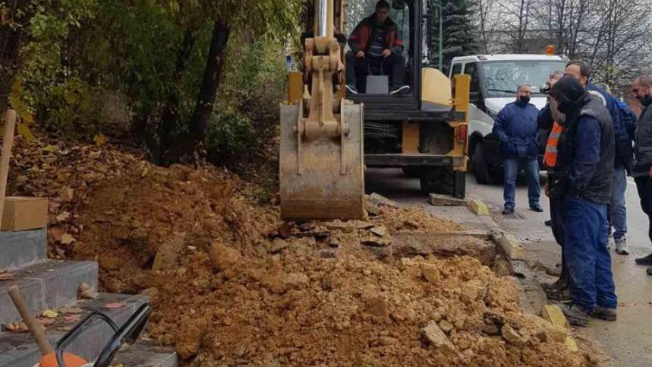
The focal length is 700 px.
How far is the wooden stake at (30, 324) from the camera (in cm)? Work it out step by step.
Endpoints: (9, 285), (49, 353)
True size ≈ 24.1 cm
Size in the image = sqrt((49 - 9)^2 + (353 - 285)^2) = 79 px
Distance from the camera = focal length * true size / size in the image = 700 * 24.1 / 79 = 213.5 cm
